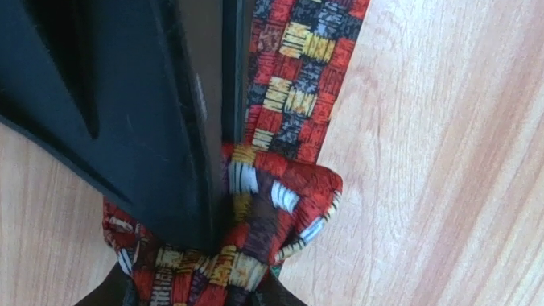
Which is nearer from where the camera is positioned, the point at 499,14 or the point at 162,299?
the point at 162,299

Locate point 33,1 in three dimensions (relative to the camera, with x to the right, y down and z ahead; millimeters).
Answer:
(-31, -20, 66)

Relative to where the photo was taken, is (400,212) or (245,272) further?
(400,212)

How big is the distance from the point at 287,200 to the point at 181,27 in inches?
2.24

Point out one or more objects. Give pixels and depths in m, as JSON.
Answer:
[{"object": "small coil", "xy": [209, 292], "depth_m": 0.104}, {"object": "loose length", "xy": [306, 2], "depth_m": 0.120}]

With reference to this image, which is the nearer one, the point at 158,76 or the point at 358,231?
the point at 158,76

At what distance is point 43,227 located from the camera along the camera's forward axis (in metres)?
0.147

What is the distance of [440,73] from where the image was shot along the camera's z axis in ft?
0.492

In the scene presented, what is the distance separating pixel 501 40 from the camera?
0.150 m

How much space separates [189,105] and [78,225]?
8.9cm

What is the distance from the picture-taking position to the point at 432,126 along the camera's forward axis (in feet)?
0.502

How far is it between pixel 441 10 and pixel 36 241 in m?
0.131

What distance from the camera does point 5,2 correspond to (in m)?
0.066

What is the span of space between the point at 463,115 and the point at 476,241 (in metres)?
0.038

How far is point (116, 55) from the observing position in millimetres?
72

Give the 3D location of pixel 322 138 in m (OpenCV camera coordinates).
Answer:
(0.011, -0.003, 0.129)

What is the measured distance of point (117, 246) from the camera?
114 mm

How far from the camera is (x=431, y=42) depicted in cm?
14.8
